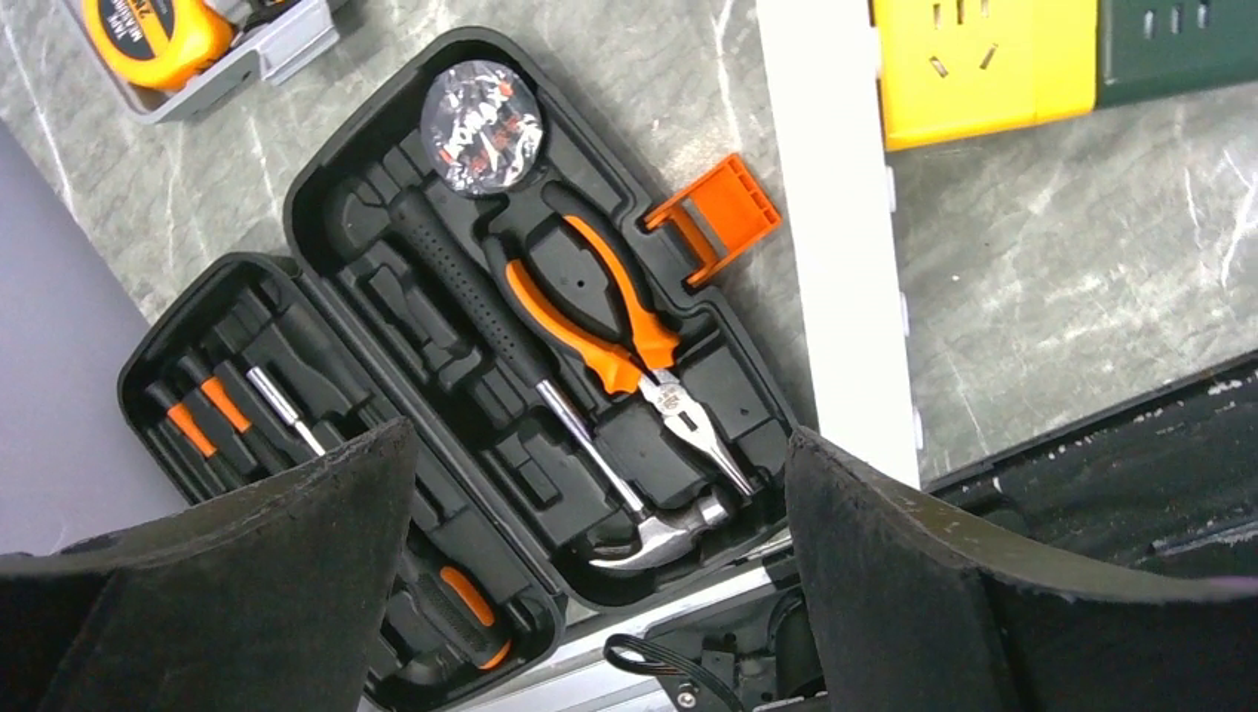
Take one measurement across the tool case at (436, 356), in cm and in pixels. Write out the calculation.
Actual size ≈ 25.2 cm
Endpoints: (288, 195), (659, 601)
Size in the image = √((659 - 288)² + (601 - 195)²) = 550 px
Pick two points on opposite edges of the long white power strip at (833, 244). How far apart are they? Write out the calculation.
Actual size ≈ 2.9 cm
Endpoints: (795, 250), (892, 236)
Size in the image = √((892 - 795)² + (250 - 236)²) = 98 px
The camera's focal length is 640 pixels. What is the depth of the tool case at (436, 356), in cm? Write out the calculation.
Distance from the camera = focal length × actual size / size in the image = 640 × 25.2 / 550 = 29.3 cm
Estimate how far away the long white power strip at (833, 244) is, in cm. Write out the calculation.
Distance from the camera = focal length × actual size / size in the image = 640 × 2.9 / 98 = 18.9 cm
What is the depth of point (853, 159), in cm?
19.2
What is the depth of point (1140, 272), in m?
0.255
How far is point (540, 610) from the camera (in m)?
0.351
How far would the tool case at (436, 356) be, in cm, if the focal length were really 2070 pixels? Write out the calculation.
Distance from the camera = focal length × actual size / size in the image = 2070 × 25.2 / 550 = 94.8 cm
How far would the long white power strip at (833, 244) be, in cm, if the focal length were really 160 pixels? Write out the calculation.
Distance from the camera = focal length × actual size / size in the image = 160 × 2.9 / 98 = 4.7 cm
